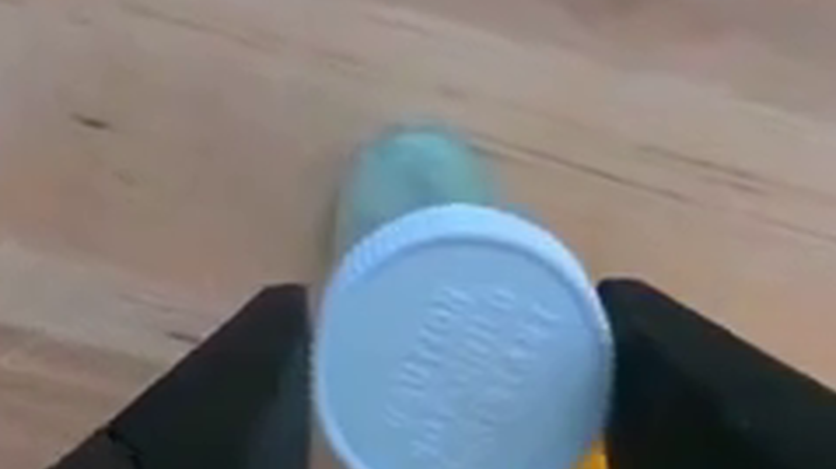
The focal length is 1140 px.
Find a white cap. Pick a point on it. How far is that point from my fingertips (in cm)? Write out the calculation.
Where the fingertips would meet: at (472, 327), depth ≈ 10.9 cm
White cap: at (459, 355), depth ≈ 9.5 cm
Ahead = object depth − fingertip depth = 9.5 − 10.9 = -1.4 cm
Right of the fingertips ≈ -0.2 cm
Down from the fingertips ≈ 0.0 cm
Straight-line distance = √(ahead² + right² + down²) = √((-1.4)² + (-0.2)² + 0.0²) = 1.4 cm
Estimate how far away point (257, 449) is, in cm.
7.3
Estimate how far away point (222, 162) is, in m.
0.16
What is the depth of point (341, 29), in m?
0.16
